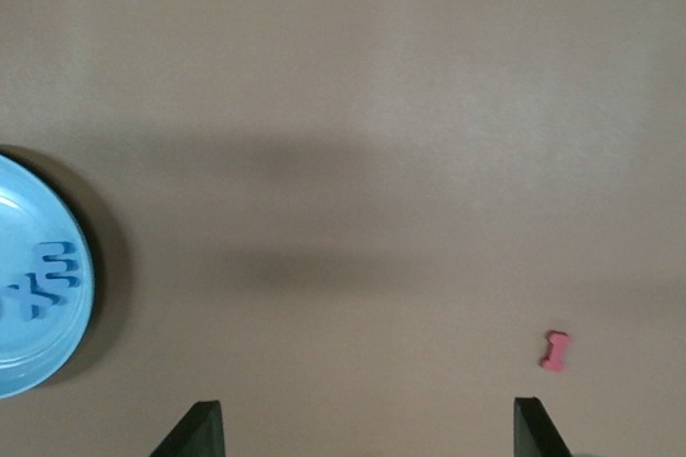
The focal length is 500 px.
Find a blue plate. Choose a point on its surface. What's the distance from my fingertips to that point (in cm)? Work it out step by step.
Where the fingertips would meet: at (369, 406), depth: about 16.4 cm
Blue plate: at (42, 278), depth: about 37.9 cm
Ahead = object depth - fingertip depth = 37.9 - 16.4 = 21.5 cm
Right of the fingertips: about -26.7 cm
Down from the fingertips: about -1.9 cm
Distance = sqrt(ahead^2 + right^2 + down^2) = sqrt(21.5^2 + (-26.7)^2 + (-1.9)^2) = 34.3 cm
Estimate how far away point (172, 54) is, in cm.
36.3
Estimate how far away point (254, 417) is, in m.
0.41
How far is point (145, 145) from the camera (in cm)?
37.3
